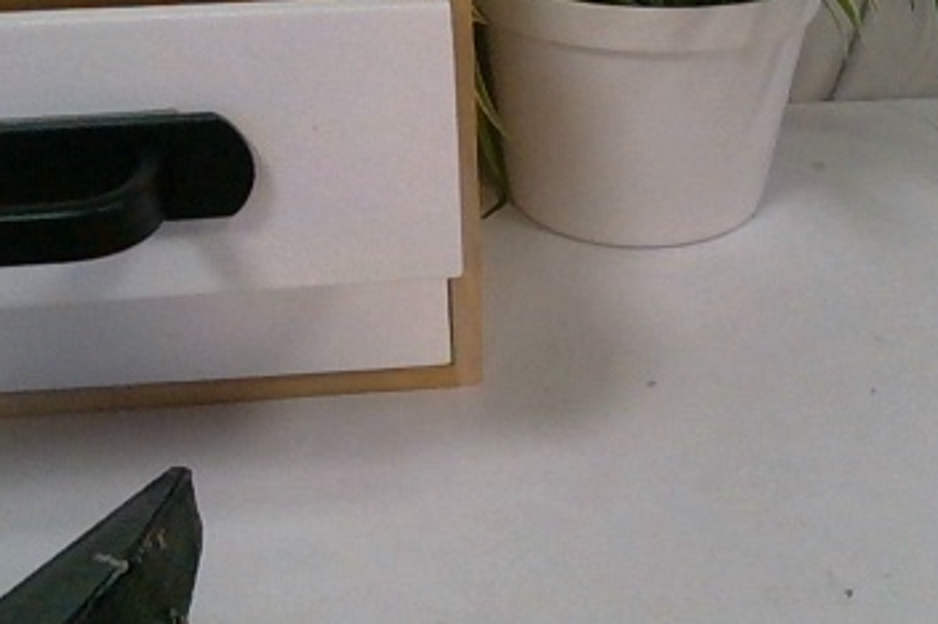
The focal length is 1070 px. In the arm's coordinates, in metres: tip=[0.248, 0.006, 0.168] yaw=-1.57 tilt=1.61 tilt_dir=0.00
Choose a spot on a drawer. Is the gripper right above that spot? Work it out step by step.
Drawer: pixel (310, 137)
Going straight down, the gripper lands: below the picture
Offset right in the picture ≈ -0.064 m
Offset up in the picture ≈ 0.176 m
Picture right, in the arm's axes = (cos(yaw), sin(yaw)) = (cos(-1.57), sin(-1.57)) = (0.001, -1.000)
Picture up, in the arm's axes = (-sin(yaw), cos(yaw)) = (1.000, 0.001)
Move = offset right * picture right + offset up * picture up = -0.064 * (0.001, -1.000) + 0.176 * (1.000, 0.001) = (0.176, 0.064) m
Goal = tip + move = (0.248, 0.006) + (0.176, 0.064) = (0.424, 0.070) m
Length of the move = sqrt(0.176^2 + 0.064^2) = 0.187 m
Lined up (within 0.02 m)? 0.187 >= 0.02, so no
